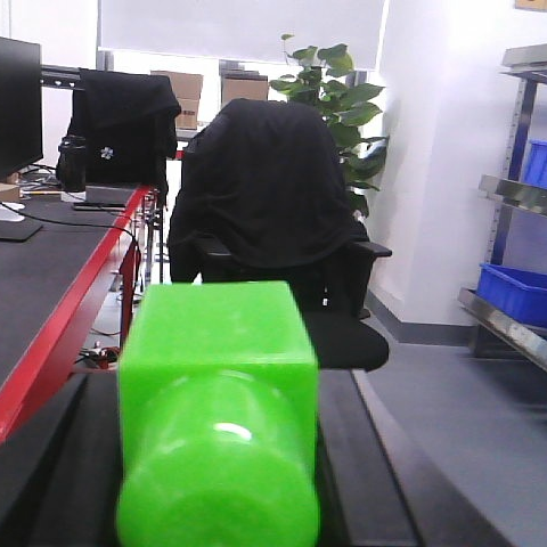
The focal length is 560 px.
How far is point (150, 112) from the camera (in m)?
2.241
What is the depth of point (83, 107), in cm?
226.5
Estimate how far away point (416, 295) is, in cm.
298.1
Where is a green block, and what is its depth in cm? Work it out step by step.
Position in the image: (218, 342)
Edges: (120, 414), (318, 414)
Size in the image = 318 - 120 = 198 px
Actual size ≈ 3.0 cm
Distance from the camera = focal length · actual size / size in the image = 560 · 3.0 / 198 = 8.5 cm
